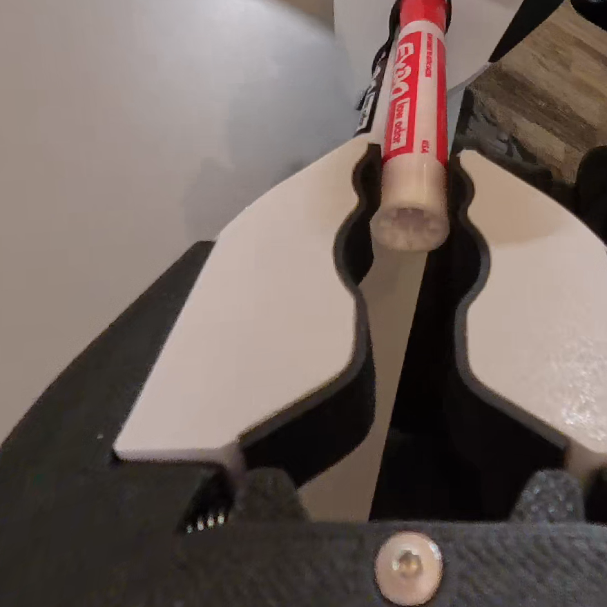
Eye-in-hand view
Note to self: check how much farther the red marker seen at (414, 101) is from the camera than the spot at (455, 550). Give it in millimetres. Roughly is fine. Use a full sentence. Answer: Subtracting the depth of the spot at (455, 550) from that of the red marker seen at (414, 101) gives 88 millimetres.
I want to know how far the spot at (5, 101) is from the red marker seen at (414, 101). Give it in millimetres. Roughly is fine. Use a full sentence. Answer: The red marker seen at (414, 101) lies at a distance from the spot at (5, 101) of about 165 millimetres.
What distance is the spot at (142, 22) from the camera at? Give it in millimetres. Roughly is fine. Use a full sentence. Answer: The distance from the camera to the spot at (142, 22) is 254 millimetres.
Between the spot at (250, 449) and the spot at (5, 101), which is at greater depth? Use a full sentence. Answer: Of the spot at (250, 449) and the spot at (5, 101), the camera is farther from the spot at (5, 101).
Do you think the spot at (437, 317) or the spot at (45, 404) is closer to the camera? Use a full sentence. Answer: Of the spot at (437, 317) and the spot at (45, 404), the camera is closer to the spot at (45, 404).
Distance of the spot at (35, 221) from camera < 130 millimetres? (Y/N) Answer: N
